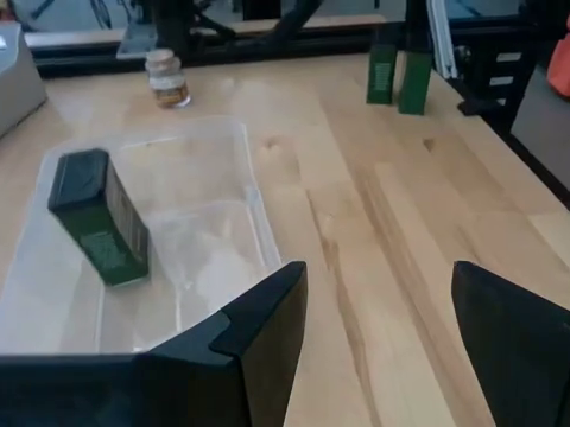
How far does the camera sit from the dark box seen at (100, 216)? Approx. 238 mm.
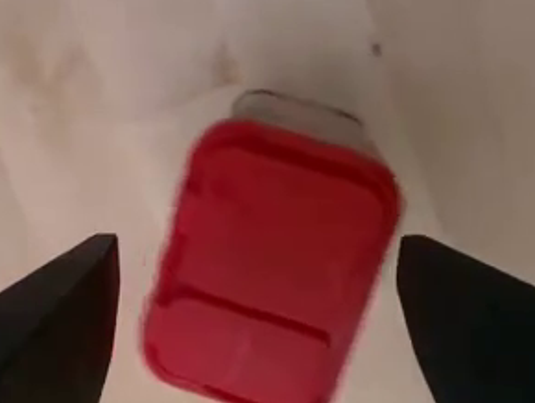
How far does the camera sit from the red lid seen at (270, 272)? Approx. 130 mm.
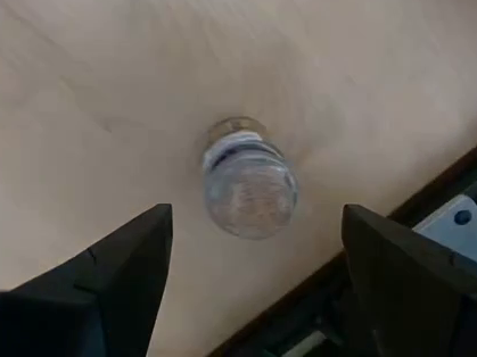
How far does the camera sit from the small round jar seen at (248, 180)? Approx. 145 mm.
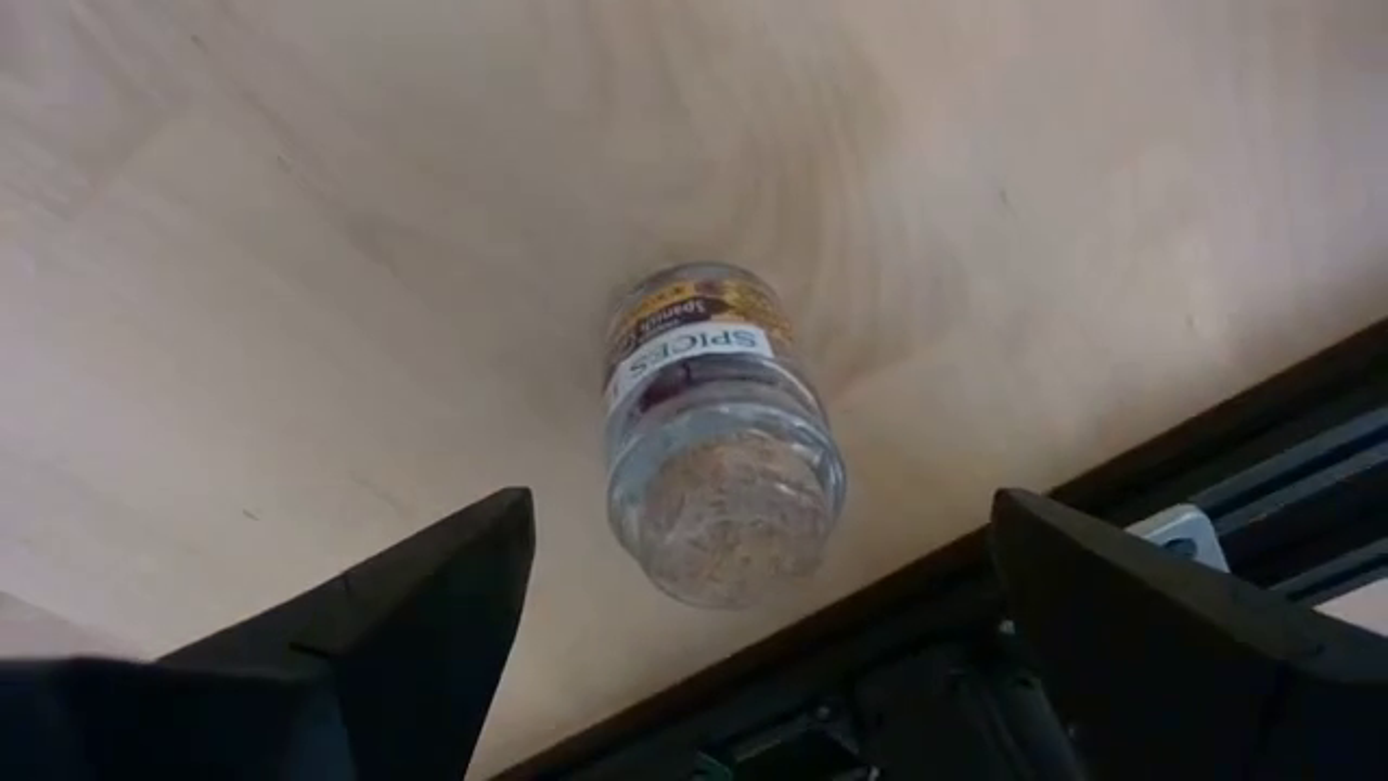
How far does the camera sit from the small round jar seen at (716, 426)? Approx. 102 mm.
